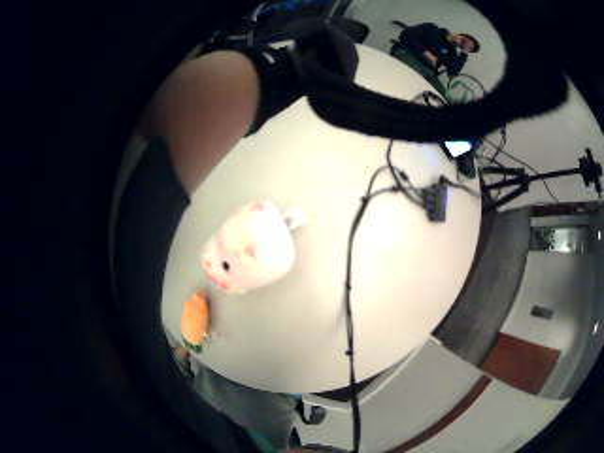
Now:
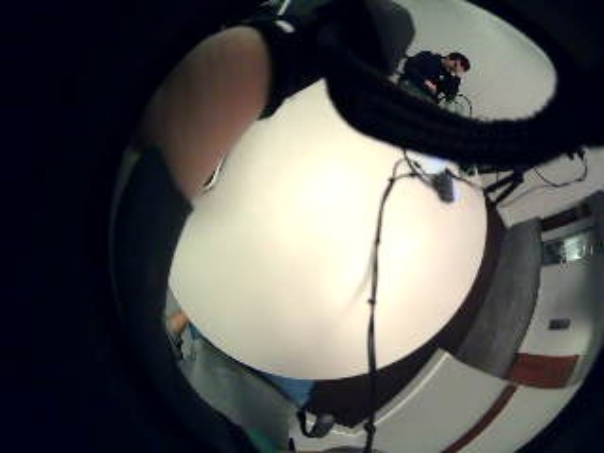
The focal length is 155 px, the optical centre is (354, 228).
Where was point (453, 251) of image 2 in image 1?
[435, 282]
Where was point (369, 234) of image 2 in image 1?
[332, 281]
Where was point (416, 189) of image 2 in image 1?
[397, 211]
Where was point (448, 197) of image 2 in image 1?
[438, 217]
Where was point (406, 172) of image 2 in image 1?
[387, 186]
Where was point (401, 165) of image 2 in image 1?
[380, 175]
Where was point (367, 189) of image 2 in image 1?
[330, 221]
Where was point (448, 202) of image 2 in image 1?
[438, 223]
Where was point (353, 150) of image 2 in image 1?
[314, 158]
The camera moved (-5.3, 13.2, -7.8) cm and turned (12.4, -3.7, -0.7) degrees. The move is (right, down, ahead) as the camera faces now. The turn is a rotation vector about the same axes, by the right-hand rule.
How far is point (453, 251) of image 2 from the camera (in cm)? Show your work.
Match in image 1: (435, 282)
Lens distortion: too large to triangulate
Estimated depth ≈ 35.0 cm
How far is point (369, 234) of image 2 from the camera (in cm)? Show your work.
Match in image 1: (332, 281)
Lens distortion: small
Corrected for the turn = (332, 281) rotated by (-12.4, 3.7, 0.7) degrees = (339, 321)
Shift in y = 321 - 234 = 87 px
Pixels from centre = 321 - 228 = 93 px
Depth = (focal length * move down - pixels from centre * move ahead) / shift = (155 * 13.2 - 93 * (-7.8)) / 87 = (2046 - (-725.4)) / 87 = 2771.4 / 87 = 31.9 cm
